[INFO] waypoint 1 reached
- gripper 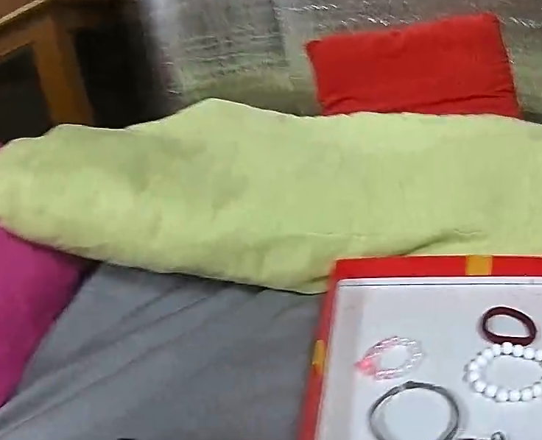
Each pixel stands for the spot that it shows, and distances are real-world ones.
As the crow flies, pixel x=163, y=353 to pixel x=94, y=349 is 8.1 centimeters.
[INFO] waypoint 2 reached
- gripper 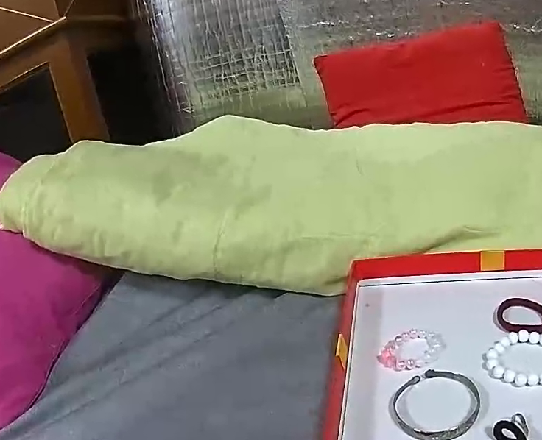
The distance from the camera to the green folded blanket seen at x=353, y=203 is 44.7 centimeters.
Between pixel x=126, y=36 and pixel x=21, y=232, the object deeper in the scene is pixel x=126, y=36.
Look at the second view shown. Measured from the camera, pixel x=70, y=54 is 81.3 centimeters away.
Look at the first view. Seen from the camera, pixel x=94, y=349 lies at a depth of 41.3 centimeters.
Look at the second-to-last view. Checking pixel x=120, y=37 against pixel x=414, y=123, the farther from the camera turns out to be pixel x=120, y=37.
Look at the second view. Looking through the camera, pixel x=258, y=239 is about 43.5 centimeters away.
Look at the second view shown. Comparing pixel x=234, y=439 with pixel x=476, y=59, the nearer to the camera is pixel x=234, y=439.
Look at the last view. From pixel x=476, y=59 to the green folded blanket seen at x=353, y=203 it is 60.4 centimeters.
